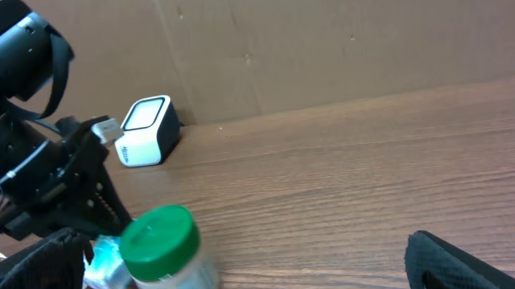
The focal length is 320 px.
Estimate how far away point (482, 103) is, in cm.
48.4
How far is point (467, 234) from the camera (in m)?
0.292
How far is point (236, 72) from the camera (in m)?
0.636
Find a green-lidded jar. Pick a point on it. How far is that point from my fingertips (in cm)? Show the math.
Where the fingertips would meet: pixel (251, 246), depth ≈ 9.5 cm
Green-lidded jar: pixel (168, 262), depth ≈ 23.7 cm
Forward = object depth − fingertip depth = 23.7 − 9.5 = 14.2 cm
Right of the fingertips ≈ -6.2 cm
Down from the fingertips ≈ 6.5 cm
Straight-line distance = √(forward² + right² + down²) = √(14.2² + (-6.2)² + 6.5²) = 16.8 cm
